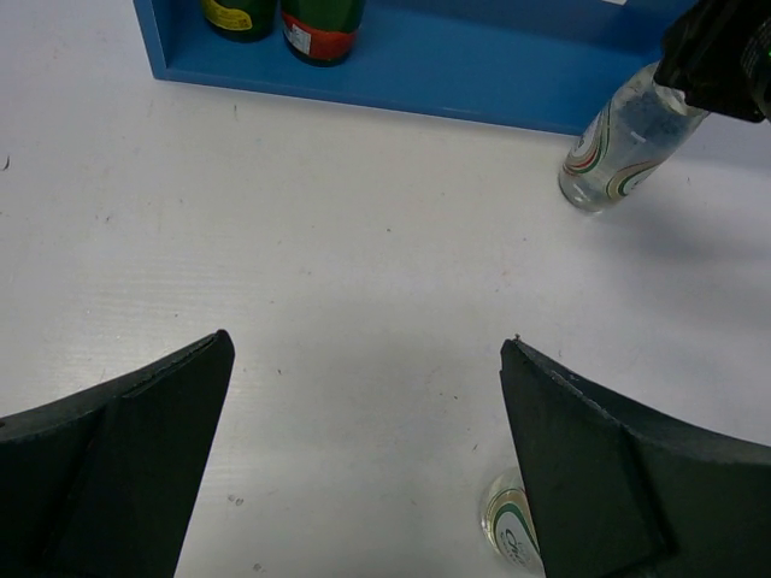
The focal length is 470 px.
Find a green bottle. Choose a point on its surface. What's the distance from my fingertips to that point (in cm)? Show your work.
Where the fingertips would meet: pixel (365, 348), depth ≈ 14.9 cm
Green bottle: pixel (242, 21), depth ≈ 37.7 cm
Ahead = object depth − fingertip depth = 37.7 − 14.9 = 22.8 cm
Right of the fingertips ≈ -10.8 cm
Down from the fingertips ≈ -23.7 cm
Straight-line distance = √(ahead² + right² + down²) = √(22.8² + (-10.8)² + (-23.7)²) = 34.6 cm
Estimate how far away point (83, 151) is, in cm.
34.5
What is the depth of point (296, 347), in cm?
33.3
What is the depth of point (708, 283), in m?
0.452
